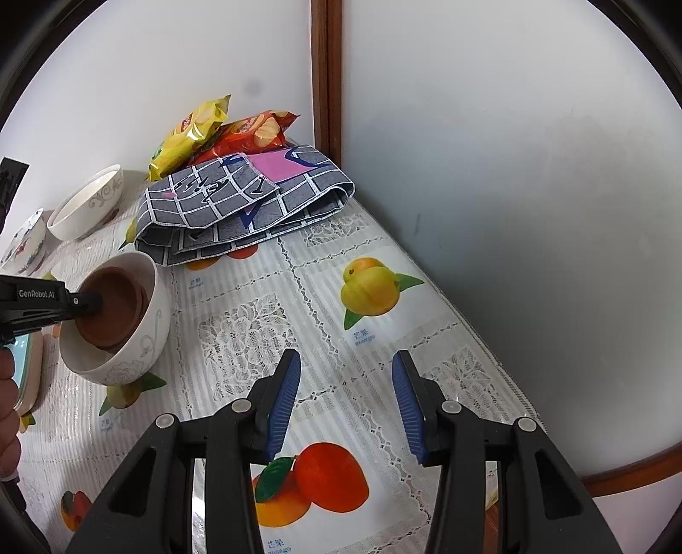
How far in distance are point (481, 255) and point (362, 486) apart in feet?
1.01

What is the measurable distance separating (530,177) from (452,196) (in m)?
0.13

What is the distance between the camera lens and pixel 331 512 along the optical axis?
122 millimetres

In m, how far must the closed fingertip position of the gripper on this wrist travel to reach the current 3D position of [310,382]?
0.06

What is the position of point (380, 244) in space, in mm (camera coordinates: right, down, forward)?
(36, -47, 268)

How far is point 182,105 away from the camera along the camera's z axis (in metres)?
0.36

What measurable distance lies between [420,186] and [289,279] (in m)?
0.27

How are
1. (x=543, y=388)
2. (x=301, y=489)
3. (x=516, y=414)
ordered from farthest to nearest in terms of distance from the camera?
1. (x=543, y=388)
2. (x=516, y=414)
3. (x=301, y=489)

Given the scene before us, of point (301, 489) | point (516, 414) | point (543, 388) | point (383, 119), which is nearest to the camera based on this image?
point (301, 489)

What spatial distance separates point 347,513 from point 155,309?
18.9 cm

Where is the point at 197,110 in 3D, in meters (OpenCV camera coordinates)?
(-0.261, -0.315, 0.325)

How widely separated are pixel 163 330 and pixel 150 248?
4.61 inches

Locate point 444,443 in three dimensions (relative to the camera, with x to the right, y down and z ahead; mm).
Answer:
(29, 46, 65)

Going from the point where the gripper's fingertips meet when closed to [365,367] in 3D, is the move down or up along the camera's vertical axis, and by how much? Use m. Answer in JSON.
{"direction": "down", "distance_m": 0.021}

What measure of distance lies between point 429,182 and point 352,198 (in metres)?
0.13

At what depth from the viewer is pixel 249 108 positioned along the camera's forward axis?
441mm

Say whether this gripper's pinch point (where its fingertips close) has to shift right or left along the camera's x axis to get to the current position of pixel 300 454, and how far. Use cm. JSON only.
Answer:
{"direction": "left", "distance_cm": 3.1}

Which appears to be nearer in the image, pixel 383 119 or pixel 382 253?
pixel 382 253

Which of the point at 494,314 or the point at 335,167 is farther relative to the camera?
the point at 494,314

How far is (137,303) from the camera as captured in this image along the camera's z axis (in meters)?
0.17

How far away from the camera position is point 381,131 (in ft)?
1.33

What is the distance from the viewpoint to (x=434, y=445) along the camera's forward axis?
65 mm

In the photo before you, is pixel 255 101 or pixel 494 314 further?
pixel 255 101

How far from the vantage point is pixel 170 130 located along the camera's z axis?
381mm

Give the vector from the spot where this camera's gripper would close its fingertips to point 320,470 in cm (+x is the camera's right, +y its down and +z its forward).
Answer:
(-1.8, 8.0, 1.1)

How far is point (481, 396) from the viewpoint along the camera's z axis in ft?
0.56

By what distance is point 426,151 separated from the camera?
0.34 metres
